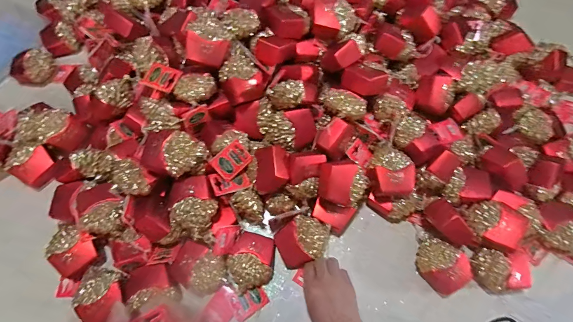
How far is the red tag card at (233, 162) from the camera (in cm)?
49.7
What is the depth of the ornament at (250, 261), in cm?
49.3
